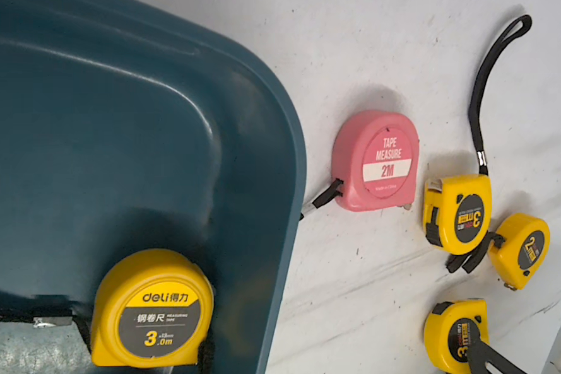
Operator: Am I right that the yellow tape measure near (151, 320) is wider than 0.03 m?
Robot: yes
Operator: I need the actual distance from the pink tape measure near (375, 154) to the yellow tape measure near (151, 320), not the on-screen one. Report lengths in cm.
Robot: 15.6 cm
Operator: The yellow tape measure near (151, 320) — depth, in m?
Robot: 0.201 m
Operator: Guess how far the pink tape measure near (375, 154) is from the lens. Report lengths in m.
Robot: 0.257 m
